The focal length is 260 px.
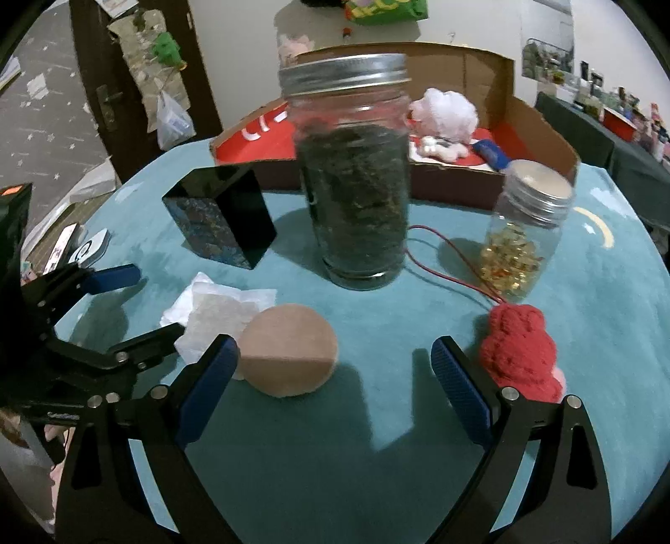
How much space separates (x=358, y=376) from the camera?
12.1cm

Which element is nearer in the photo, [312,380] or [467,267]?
[312,380]

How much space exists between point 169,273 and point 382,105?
210mm

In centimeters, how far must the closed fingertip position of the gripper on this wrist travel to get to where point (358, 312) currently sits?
2.5

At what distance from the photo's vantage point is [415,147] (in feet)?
0.929

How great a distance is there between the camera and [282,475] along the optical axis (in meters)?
0.090

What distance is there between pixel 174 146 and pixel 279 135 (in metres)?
1.192

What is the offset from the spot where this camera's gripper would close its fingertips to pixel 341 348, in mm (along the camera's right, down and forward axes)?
(4, 7, 4)

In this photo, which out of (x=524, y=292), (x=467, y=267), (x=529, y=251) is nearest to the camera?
(x=529, y=251)

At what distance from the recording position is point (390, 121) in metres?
0.091

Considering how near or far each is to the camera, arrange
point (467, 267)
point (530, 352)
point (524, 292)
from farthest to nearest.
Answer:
1. point (467, 267)
2. point (524, 292)
3. point (530, 352)

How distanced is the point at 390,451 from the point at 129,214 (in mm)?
445

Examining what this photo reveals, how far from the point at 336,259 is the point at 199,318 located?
0.294ft

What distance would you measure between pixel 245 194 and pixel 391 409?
0.153 meters

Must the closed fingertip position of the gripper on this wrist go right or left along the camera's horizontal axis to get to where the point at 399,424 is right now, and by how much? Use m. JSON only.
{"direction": "right", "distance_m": 0.030}

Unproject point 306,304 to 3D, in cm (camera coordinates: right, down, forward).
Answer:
(-1.6, 2.3, 15.7)

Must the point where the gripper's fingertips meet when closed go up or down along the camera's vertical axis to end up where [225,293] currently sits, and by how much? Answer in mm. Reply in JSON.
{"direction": "up", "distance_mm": 20}

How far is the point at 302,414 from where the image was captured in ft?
0.364

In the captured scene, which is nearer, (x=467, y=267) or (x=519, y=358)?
(x=519, y=358)

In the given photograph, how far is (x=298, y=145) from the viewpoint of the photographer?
0.347 ft

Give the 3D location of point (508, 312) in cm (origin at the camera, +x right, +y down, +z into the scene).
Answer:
(8.9, 2.3, 10.7)

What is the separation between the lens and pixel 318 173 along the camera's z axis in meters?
0.108

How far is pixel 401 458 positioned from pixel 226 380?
8.5 centimetres

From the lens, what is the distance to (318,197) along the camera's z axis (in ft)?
0.391

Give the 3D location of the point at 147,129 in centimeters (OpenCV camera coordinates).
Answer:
(-95.1, -70.6, 92.8)

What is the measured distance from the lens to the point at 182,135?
1.034 metres

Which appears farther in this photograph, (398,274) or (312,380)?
(398,274)
